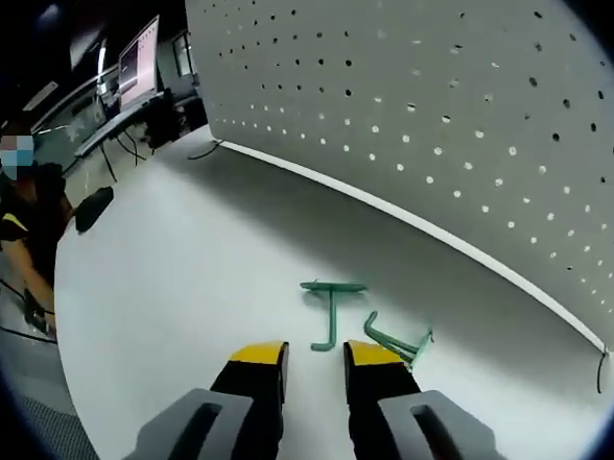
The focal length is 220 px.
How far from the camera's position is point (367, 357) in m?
0.085

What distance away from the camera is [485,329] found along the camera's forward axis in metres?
0.111

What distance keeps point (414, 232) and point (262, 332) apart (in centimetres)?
14.9

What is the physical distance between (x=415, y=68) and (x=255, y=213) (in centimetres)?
18.5

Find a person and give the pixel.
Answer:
(23, 222)

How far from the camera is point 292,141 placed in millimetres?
225

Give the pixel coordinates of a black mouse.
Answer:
(93, 208)

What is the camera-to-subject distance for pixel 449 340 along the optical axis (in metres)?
0.112

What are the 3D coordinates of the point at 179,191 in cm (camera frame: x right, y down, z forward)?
(-17.0, -5.3, 25.6)

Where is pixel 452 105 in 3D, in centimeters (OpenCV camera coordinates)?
(9.2, -8.1, 10.2)

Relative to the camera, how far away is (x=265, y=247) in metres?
0.180

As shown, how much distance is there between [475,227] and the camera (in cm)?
14.0

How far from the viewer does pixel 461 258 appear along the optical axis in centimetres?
15.6

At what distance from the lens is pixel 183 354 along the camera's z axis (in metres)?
0.119

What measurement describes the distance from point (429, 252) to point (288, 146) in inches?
7.14

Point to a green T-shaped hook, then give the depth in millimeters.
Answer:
(331,304), 141 millimeters

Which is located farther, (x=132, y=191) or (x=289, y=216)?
(x=132, y=191)

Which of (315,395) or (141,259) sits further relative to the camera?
(141,259)

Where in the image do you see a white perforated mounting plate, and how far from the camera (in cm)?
(435, 118), 11.6 cm

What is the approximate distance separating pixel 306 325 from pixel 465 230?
14.6 centimetres

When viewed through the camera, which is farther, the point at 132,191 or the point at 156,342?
the point at 132,191
